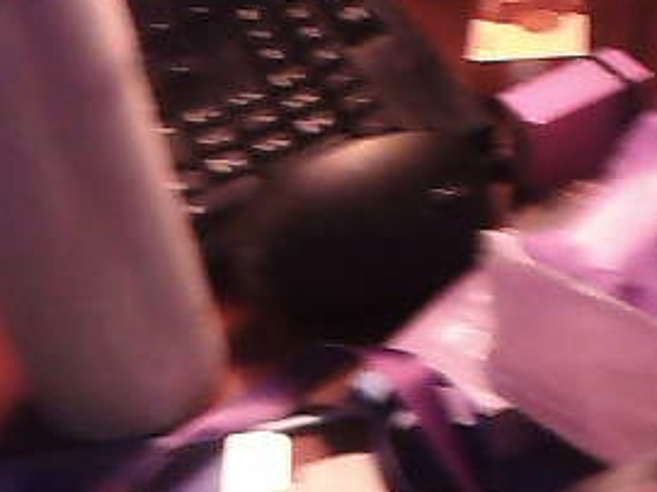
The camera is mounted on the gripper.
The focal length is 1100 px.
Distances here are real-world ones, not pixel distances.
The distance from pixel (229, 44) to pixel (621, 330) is 29.3cm.
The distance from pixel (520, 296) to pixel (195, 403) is 13.3cm.
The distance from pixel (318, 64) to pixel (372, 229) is 11.2cm.
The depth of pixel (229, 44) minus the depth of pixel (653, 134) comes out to 16.8cm.
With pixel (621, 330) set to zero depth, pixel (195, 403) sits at 10.7cm.
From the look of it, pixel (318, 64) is 48.5cm from the camera.
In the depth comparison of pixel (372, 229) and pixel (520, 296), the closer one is pixel (520, 296).
